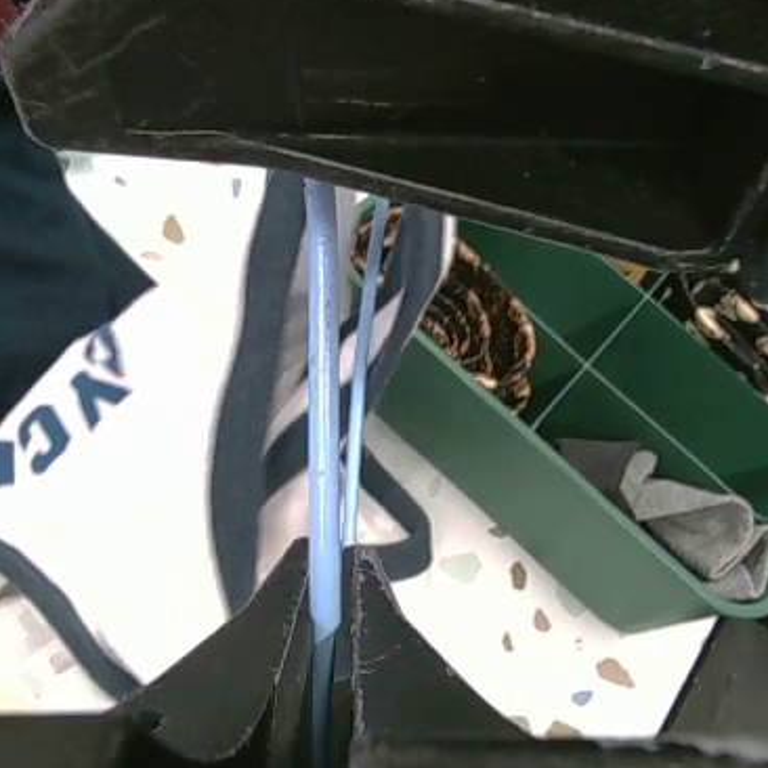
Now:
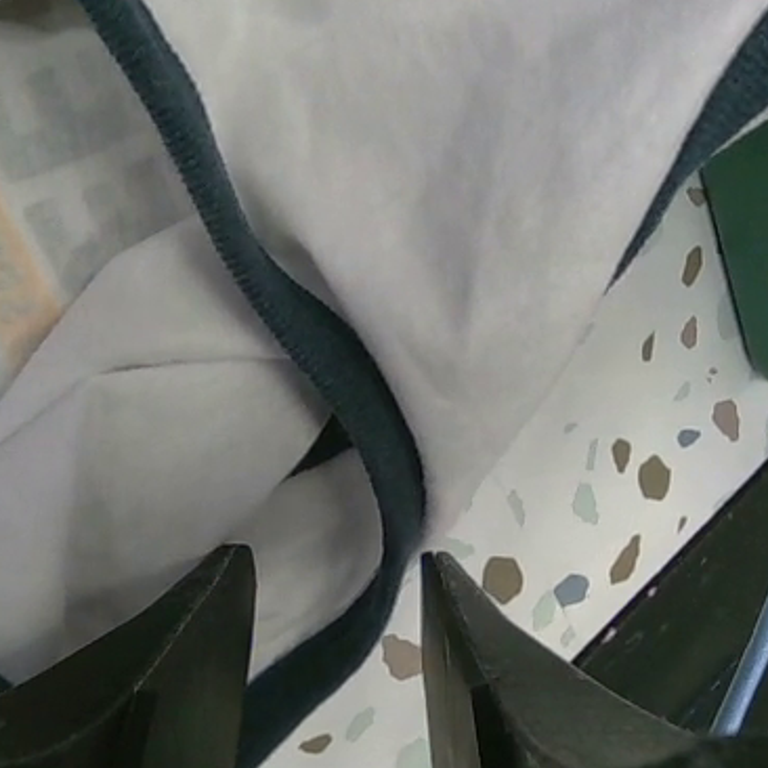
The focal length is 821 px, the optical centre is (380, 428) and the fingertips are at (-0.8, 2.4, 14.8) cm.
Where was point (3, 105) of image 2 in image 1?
[7, 633]
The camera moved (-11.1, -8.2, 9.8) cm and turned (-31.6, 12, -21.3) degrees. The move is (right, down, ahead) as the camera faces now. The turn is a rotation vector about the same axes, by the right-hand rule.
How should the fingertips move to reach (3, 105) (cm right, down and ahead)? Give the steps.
Same point in image 1: (7, 633)
Lens distortion: small
Without the rotation = (7, 633) rotated by (31.6, -12, 21.3) degrees = (-231, -53)
Disparity in x = -231 - 3 = -234 px
Pixels from centre = -231 - 380 = -611 px
Depth = (focal length · move right - pixels from centre · move ahead) / disparity = (821 · (-11.1) - (-611) · 9.8) / (-234) = (-9113.1 - (-5987.8)) / (-234) = -3125.3 / (-234) = 13.4 cm
Right of the camera = (x - centre x) · depth / focal length = (3 - 380) · 13.4 / 821 = -6.2 cm
Down from the camera = (y - centre y) · depth / focal length = (105 - 428) · 13.4 / 821 = -5.3 cm
From the fingertips = (right, down, depth) - fingertips = (-6.2, -5.3, 13.4) - (-0.8, 2.4, 14.8) = (-5.4, -7.7, -1.4) cm
Between the fingers? no
